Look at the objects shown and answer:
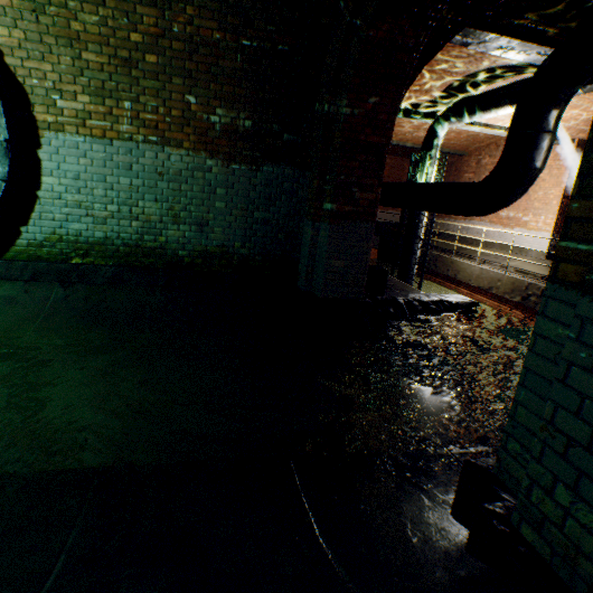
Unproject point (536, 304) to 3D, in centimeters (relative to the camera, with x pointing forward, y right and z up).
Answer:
(1038, 677, -19)

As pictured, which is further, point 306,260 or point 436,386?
point 306,260

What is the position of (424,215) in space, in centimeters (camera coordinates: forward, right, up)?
(1106, 394, 255)

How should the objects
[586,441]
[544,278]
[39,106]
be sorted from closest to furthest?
[586,441], [39,106], [544,278]

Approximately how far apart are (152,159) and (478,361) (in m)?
5.15

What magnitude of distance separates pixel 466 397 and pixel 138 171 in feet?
15.8

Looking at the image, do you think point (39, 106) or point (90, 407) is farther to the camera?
point (39, 106)

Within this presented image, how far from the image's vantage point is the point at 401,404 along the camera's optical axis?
146 inches

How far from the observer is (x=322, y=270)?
4.89 metres

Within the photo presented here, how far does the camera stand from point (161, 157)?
4.59 metres

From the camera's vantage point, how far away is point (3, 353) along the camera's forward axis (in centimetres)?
351

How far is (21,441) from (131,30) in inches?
171

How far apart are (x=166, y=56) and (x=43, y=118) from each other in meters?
1.67

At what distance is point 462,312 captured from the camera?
6002mm

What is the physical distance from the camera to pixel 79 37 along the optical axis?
12.7 ft

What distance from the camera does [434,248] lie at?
1616 centimetres

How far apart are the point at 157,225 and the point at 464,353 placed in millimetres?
4527

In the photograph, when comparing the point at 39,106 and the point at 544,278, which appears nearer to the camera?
the point at 39,106

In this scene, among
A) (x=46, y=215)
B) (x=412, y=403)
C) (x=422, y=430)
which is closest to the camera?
(x=422, y=430)

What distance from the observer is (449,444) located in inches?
126

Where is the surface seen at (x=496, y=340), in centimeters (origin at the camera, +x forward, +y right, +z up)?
(548, 297, -63)

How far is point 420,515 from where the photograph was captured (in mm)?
2208

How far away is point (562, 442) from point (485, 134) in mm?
15560
